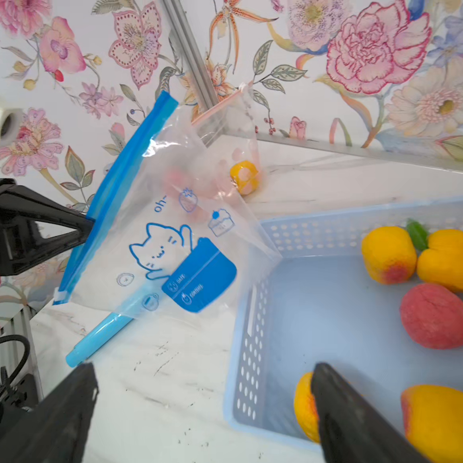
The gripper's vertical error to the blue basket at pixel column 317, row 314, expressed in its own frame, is 7 in down.
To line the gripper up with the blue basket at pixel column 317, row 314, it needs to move 6 in right.
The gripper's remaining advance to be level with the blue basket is 8 in.
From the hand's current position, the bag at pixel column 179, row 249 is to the left.
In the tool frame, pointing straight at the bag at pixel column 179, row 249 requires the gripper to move down.
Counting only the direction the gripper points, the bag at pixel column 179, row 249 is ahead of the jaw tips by 5 in.
